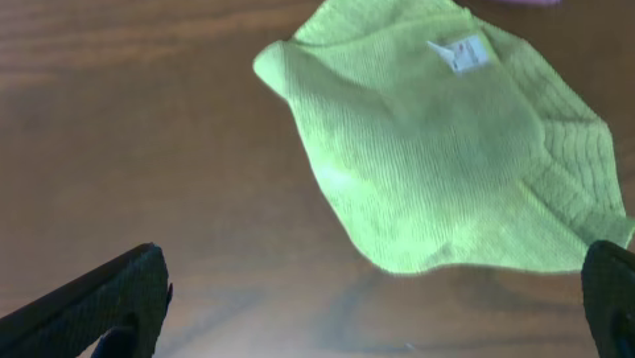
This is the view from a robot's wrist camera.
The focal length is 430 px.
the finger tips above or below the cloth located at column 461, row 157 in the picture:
Below.
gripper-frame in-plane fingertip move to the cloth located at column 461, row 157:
50mm right; 45mm down.
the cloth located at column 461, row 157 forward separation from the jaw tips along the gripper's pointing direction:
132mm.
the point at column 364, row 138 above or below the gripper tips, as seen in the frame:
Above.
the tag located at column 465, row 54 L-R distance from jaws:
62mm right.
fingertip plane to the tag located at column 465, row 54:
201mm.
